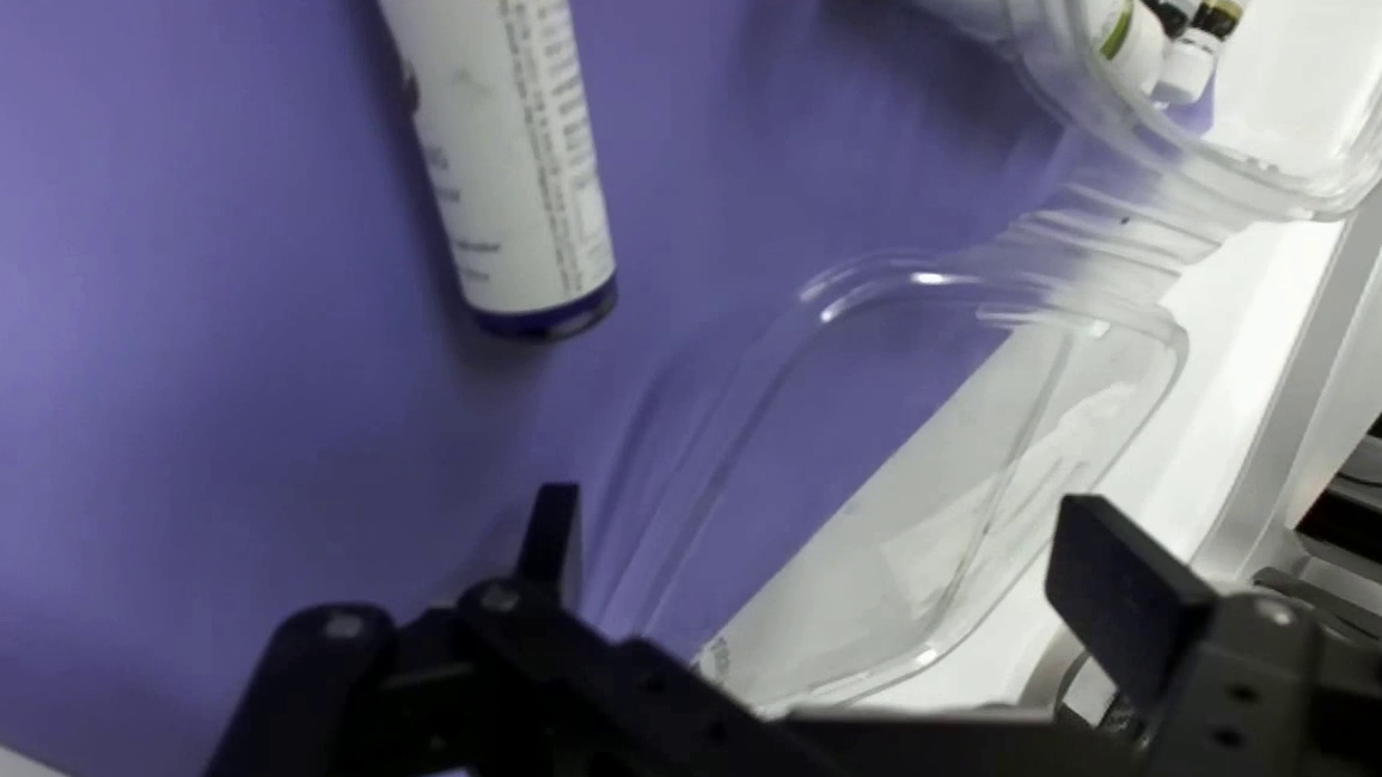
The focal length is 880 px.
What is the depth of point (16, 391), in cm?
11.3
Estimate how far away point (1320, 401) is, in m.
0.437
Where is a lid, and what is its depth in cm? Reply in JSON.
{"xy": [952, 383], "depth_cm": 25.6}
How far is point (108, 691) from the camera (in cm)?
13.7
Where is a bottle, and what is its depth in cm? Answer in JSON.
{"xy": [494, 98], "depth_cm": 11.3}
